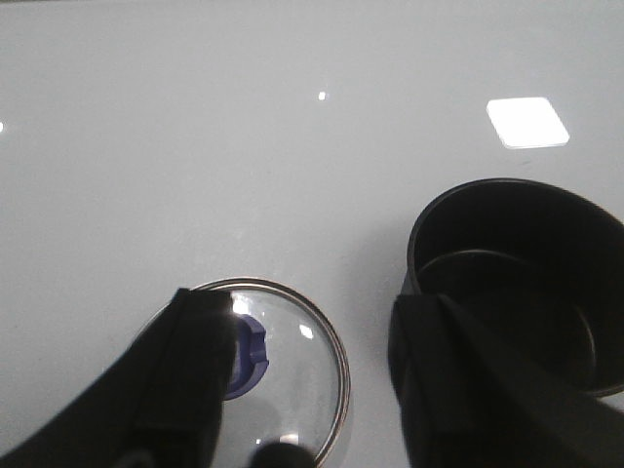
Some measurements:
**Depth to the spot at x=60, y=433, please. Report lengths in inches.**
Approximately 2.7 in.

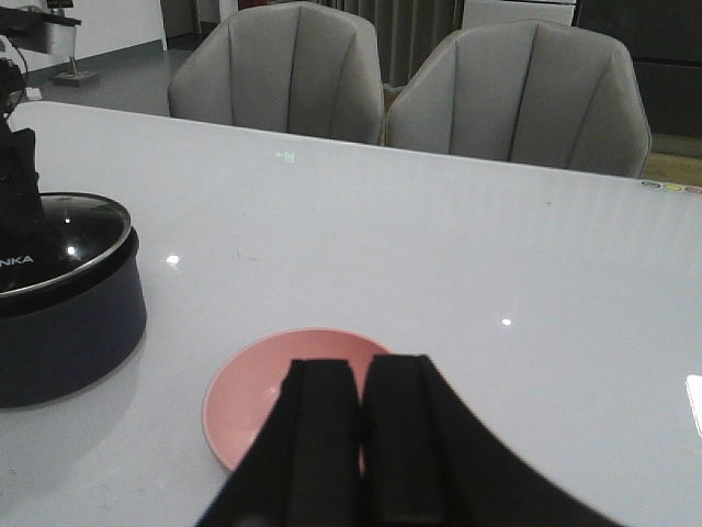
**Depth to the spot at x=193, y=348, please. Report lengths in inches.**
Approximately 18.4 in.

